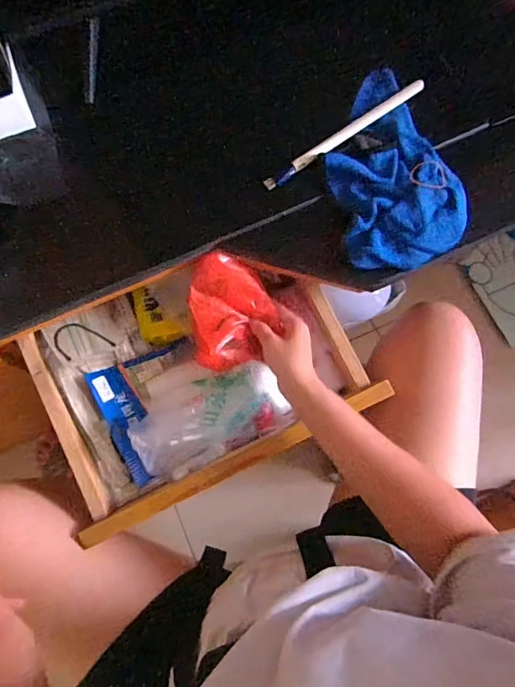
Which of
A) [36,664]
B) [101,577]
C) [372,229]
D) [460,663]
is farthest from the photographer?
[101,577]

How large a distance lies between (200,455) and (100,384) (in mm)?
160

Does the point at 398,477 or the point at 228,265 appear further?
the point at 228,265

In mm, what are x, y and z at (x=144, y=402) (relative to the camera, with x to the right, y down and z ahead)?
(-151, 78, 592)

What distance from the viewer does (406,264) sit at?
19.89 inches

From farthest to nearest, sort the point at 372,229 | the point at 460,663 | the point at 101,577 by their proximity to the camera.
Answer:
the point at 101,577
the point at 372,229
the point at 460,663

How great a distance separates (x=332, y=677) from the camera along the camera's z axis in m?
0.25

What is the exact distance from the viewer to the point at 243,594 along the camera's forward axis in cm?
46.4

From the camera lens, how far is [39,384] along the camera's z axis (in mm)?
553

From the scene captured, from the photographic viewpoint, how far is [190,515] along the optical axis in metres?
0.97

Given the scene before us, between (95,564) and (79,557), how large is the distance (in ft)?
0.07

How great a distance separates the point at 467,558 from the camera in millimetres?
375

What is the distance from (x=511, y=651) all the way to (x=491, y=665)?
0.043 feet

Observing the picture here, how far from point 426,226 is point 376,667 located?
16.83 inches

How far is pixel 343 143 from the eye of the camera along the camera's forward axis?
54.6cm

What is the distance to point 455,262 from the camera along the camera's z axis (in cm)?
107.8

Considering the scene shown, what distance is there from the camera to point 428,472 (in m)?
0.45

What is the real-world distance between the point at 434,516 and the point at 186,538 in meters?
0.65

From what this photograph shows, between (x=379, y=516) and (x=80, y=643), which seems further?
(x=80, y=643)

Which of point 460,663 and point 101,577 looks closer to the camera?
point 460,663

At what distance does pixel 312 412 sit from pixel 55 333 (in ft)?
1.13

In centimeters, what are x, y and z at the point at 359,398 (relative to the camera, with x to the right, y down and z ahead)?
(13.1, 7.1, 57.2)

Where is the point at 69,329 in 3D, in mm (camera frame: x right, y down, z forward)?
(-247, -19, 581)
